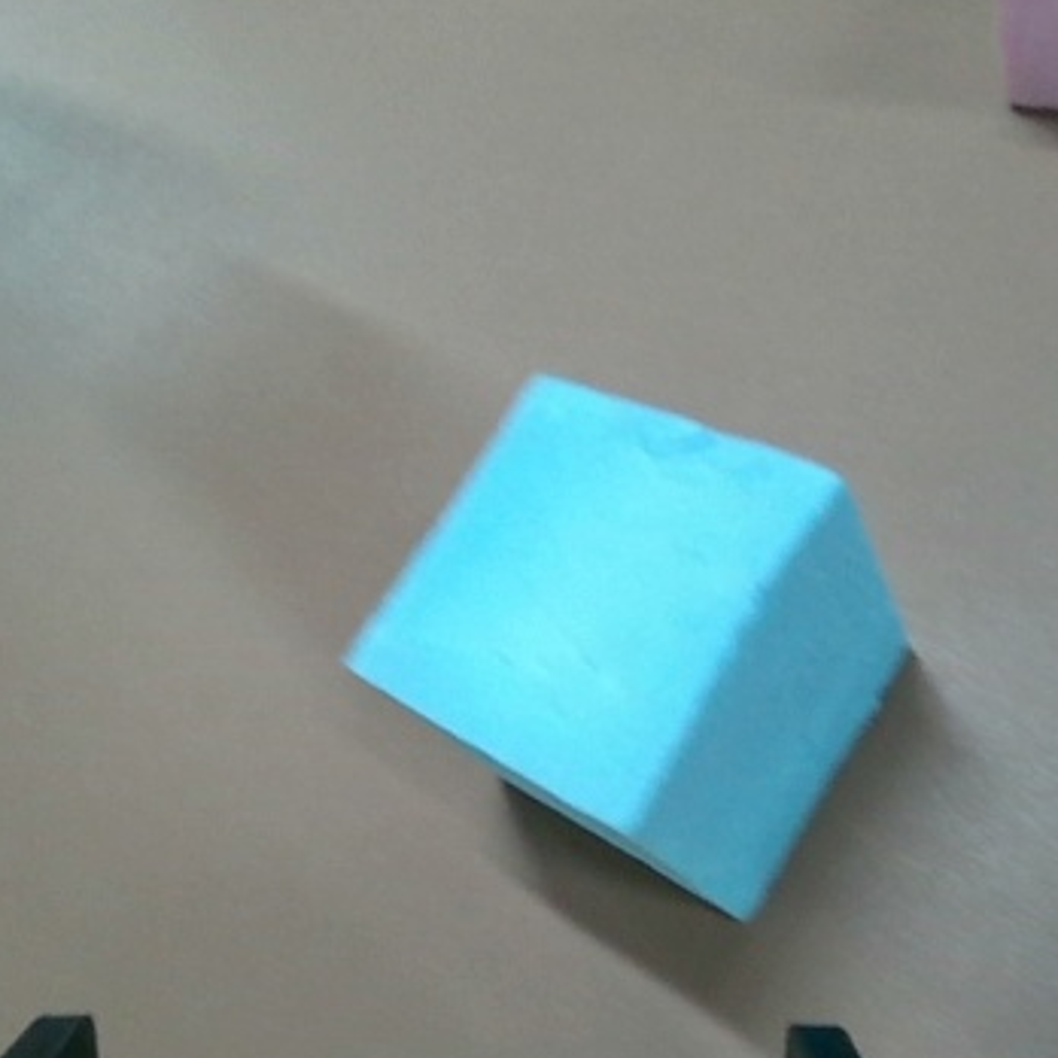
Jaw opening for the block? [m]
0.083 metres.
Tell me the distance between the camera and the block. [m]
0.174 metres.
